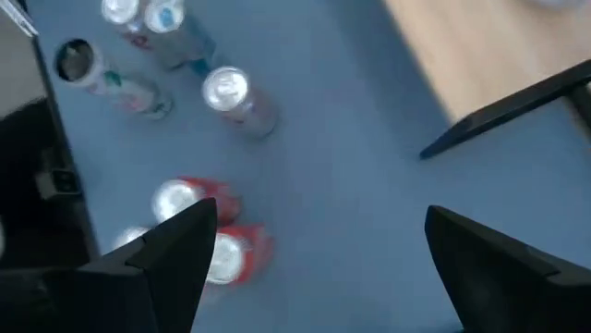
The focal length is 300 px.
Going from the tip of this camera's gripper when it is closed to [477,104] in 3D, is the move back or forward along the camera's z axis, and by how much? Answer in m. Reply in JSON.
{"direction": "forward", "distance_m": 0.150}

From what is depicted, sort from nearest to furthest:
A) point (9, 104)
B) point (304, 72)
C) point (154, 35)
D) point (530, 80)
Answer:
point (530, 80), point (154, 35), point (304, 72), point (9, 104)

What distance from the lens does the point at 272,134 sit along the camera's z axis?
446mm

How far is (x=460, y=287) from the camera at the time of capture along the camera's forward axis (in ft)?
0.286

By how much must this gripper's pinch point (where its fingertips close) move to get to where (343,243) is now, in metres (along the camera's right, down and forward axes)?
(0.048, 0.083, 0.293)

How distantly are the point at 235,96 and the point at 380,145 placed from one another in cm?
20.8

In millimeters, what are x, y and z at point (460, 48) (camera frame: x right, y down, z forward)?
(147, -109, 271)

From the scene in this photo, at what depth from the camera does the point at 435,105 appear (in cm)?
41.2

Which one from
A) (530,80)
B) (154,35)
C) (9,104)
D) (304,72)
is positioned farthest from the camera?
(9,104)

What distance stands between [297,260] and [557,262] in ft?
1.189

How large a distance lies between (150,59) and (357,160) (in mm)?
392

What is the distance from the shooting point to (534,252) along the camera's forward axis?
71 mm

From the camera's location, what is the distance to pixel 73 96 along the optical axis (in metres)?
0.526

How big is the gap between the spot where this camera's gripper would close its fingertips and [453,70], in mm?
231

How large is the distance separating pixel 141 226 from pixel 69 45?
0.259 m

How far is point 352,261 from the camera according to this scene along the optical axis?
15.59 inches

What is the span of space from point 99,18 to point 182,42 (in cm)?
30.2

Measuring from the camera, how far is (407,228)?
0.391 metres

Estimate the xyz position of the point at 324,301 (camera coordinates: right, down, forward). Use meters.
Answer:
(0.033, 0.175, 0.393)

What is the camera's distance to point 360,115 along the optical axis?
0.428m

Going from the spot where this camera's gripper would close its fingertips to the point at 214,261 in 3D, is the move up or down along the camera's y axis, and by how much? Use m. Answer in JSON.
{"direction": "down", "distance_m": 0.078}

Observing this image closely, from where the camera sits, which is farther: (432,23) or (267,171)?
(267,171)

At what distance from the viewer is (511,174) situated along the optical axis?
0.379 metres

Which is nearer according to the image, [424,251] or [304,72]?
[424,251]

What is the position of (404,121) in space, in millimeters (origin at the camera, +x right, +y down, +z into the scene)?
(147, -64, 416)

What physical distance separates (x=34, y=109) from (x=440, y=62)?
65.7cm

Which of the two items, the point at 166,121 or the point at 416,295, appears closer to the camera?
the point at 416,295
